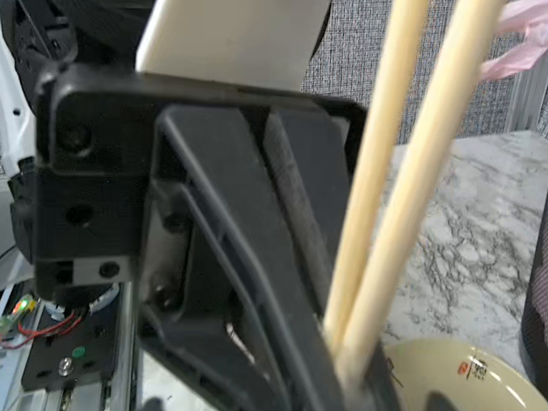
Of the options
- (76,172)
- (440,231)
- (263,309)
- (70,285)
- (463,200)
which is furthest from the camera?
(463,200)

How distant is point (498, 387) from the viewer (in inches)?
14.46

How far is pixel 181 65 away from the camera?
118 mm

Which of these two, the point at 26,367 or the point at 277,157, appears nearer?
the point at 277,157

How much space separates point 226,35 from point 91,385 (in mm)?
363

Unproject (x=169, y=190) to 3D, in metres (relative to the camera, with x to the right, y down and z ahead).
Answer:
(-0.025, -0.004, 0.108)

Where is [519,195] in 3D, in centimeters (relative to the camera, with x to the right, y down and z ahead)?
(36.9, -1.6, 65.1)

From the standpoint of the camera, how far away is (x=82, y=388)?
1.297ft

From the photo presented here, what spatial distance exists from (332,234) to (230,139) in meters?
0.032

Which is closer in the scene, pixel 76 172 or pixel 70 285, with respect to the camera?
pixel 76 172

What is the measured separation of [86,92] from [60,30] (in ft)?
0.505

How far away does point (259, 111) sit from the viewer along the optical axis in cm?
11.6

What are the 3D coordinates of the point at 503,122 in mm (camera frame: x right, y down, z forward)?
(475, -163, 890)

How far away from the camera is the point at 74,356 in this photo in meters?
0.410

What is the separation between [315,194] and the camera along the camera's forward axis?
0.101 m

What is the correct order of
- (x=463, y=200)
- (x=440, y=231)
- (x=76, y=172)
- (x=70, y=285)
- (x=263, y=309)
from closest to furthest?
(x=263, y=309)
(x=76, y=172)
(x=70, y=285)
(x=440, y=231)
(x=463, y=200)

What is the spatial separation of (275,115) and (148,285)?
2.11 inches

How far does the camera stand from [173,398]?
15.10 inches

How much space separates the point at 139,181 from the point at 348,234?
6.4cm

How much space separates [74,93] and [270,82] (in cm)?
5.4

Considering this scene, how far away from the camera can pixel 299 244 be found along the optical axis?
0.323 feet

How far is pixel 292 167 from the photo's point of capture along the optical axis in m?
0.105
